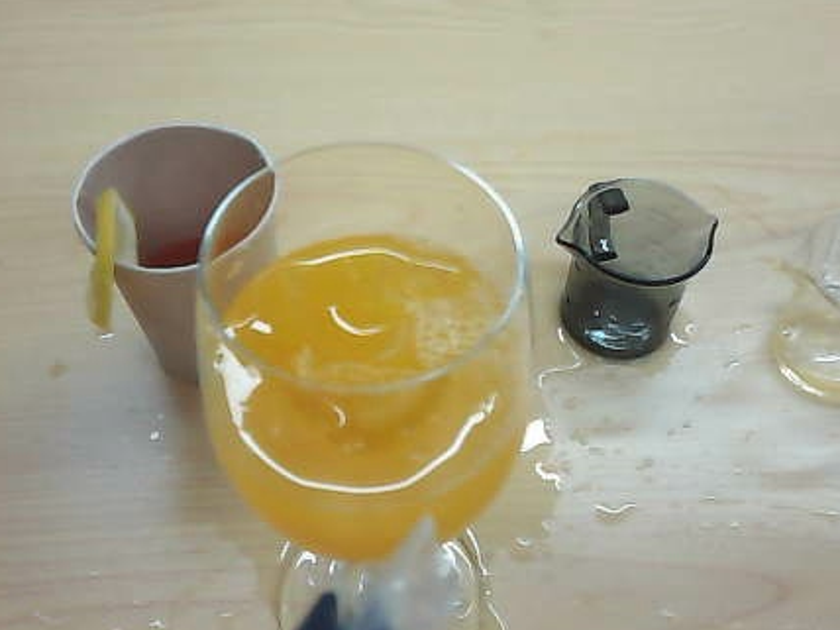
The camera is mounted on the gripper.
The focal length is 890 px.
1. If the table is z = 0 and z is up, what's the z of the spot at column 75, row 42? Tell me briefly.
Relative to the table, the height of the spot at column 75, row 42 is 0.0 cm.
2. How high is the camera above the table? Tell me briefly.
The lens's height over the table is 33.4 cm.
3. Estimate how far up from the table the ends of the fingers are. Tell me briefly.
To bring its tips level with the table, the hand must descend 23.5 cm.
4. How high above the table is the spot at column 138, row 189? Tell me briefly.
Measured up from the table, the spot at column 138, row 189 is at 7.2 cm.
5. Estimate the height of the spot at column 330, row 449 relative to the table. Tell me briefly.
Measured up from the table, the spot at column 330, row 449 is at 16.5 cm.
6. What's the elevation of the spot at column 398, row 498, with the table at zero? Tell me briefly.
The spot at column 398, row 498 is 15.7 cm above the table.
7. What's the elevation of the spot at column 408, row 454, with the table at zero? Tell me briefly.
Relative to the table, the height of the spot at column 408, row 454 is 16.3 cm.
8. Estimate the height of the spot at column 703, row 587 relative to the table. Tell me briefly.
The spot at column 703, row 587 is 0.0 cm above the table.
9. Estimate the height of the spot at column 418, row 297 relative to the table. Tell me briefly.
Measured up from the table, the spot at column 418, row 297 is at 16.8 cm.
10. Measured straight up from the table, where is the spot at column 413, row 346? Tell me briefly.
Measured up from the table, the spot at column 413, row 346 is at 16.6 cm.
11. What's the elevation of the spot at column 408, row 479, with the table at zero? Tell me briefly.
Relative to the table, the height of the spot at column 408, row 479 is 15.9 cm.
